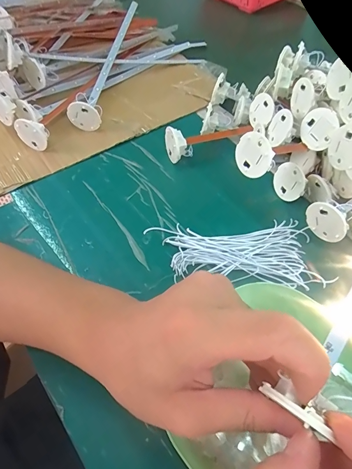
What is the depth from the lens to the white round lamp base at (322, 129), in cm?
31.9
